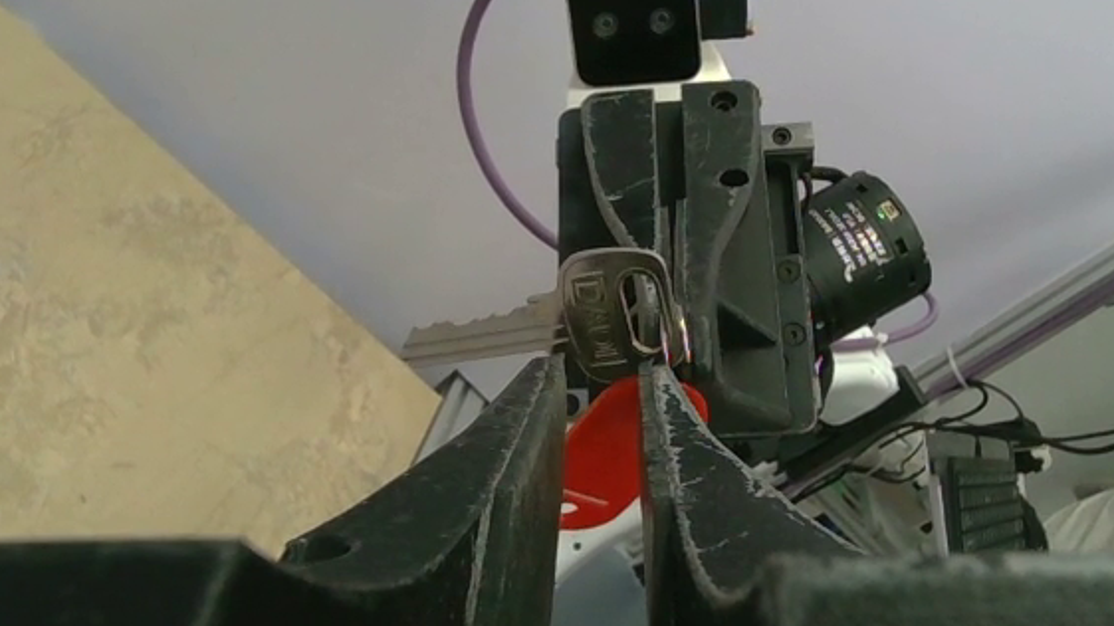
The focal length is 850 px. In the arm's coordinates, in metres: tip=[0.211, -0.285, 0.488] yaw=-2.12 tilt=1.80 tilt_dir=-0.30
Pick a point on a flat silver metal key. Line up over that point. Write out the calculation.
Flat silver metal key: pixel (611, 312)
Going straight down, the gripper lands: below the picture
Error right in the picture: about -0.005 m
Error up in the picture: about 0.010 m
Picture right, in the arm's axes = (cos(yaw), sin(yaw)) = (cos(-2.12), sin(-2.12)) = (-0.522, -0.853)
Picture up, in the arm's axes = (-sin(yaw), cos(yaw)) = (0.853, -0.522)
Move = error right * picture right + error up * picture up = -0.005 * (-0.522, -0.853) + 0.010 * (0.853, -0.522) = (0.011, -0.001) m
Target = tip + move = (0.211, -0.285) + (0.011, -0.001) = (0.222, -0.286) m
Distance to move = sqrt(0.011^2 + (-0.001)^2) = 0.011 m
Lined up before the move (within 0.02 m)? 0.011 < 0.02, so yes
